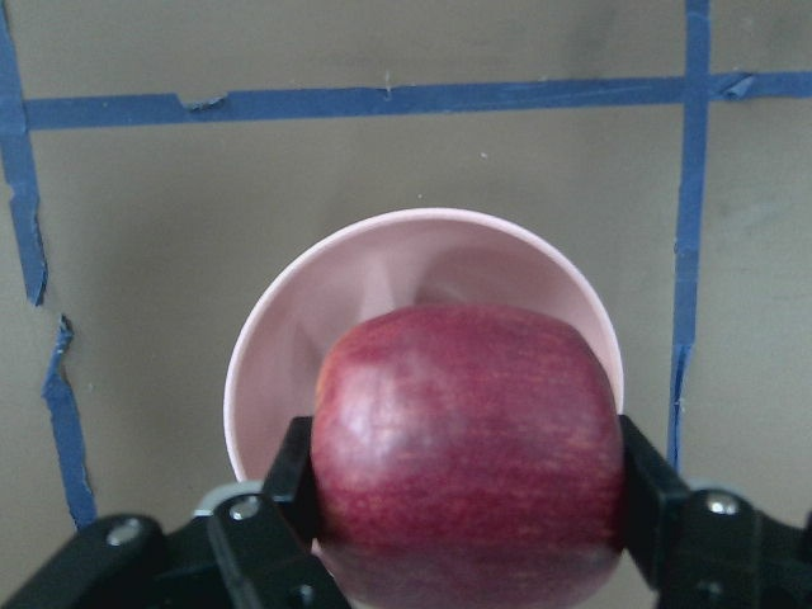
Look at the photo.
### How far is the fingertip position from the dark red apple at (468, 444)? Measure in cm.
5 centimeters

